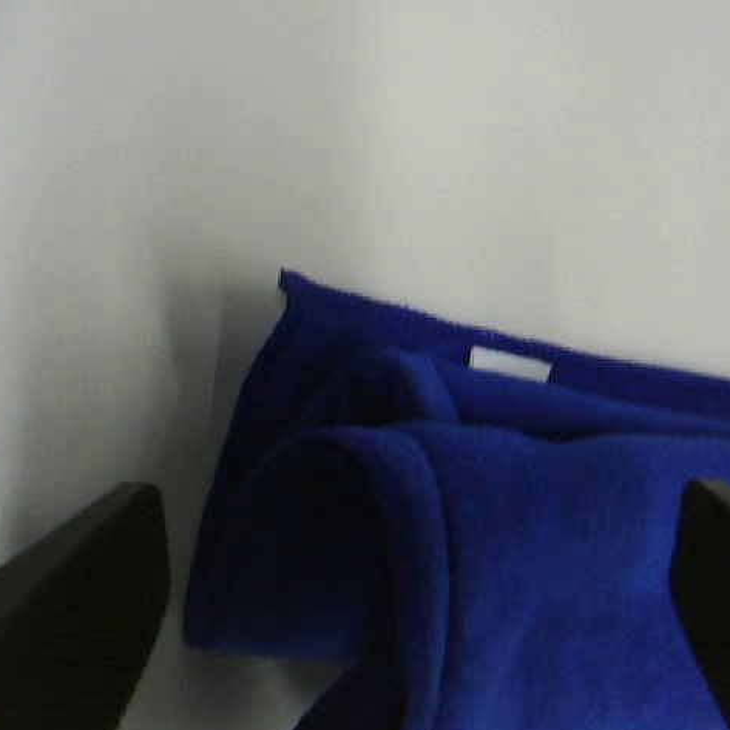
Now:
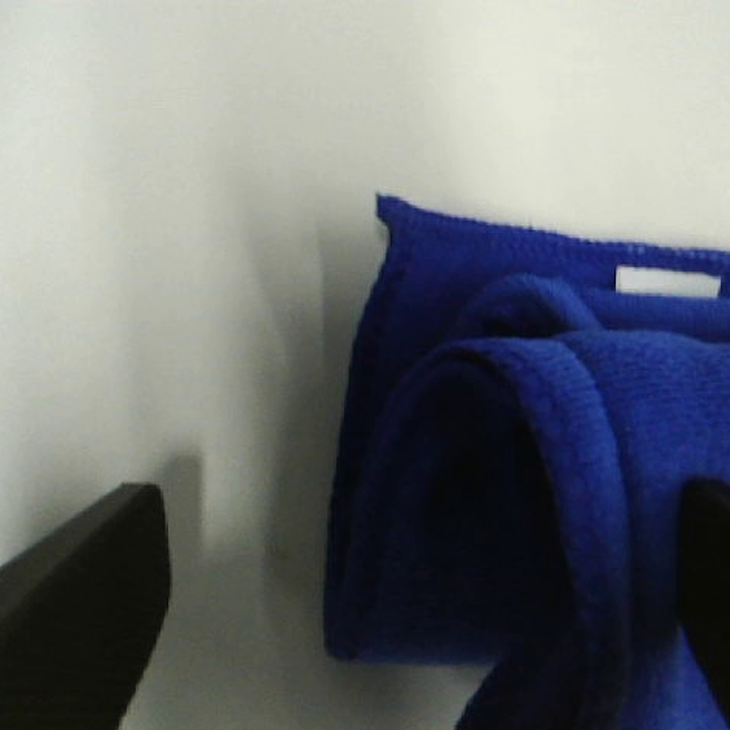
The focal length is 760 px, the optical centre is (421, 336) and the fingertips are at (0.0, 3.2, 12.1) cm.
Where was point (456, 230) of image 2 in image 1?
[344, 303]
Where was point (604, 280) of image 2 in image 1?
[460, 356]
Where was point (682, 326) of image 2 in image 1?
[514, 409]
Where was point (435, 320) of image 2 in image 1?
[315, 370]
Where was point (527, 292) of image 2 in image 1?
[392, 365]
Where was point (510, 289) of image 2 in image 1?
[380, 359]
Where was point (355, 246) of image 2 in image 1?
[256, 302]
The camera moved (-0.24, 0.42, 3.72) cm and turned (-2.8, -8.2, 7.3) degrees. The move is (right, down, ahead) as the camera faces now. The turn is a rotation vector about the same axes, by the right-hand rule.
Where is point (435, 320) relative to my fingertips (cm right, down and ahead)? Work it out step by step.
In image 1: (315, 370)
Lens distortion: small
Without the rotation = (315, 370) rotated by (2.8, 8.2, -7.3) degrees = (427, 339)
Shift in y = 339 - 320 = 19 px
Pixels from centre = 339 - 336 = 3 px
Depth = (focal length · move down - pixels from centre · move ahead) / shift = (760 · 0.42 - 3 · 3.72) / 19 = (319.2 - 11.16) / 19 = 308.04 / 19 = 16.2 cm
Right of the camera = (x - centre x) · depth / focal length = (435 - 421) · 16.2 / 760 = 0.3 cm
Down from the camera = (y - centre y) · depth / focal length = (320 - 336) · 16.2 / 760 = -0.3 cm
Offset = (right, down, depth) - fingertips = (0.3, -0.3, 16.2) - (0.0, 3.2, 12.1) = (0.3, -3.5, 4.1) cm
Between the fingers? no
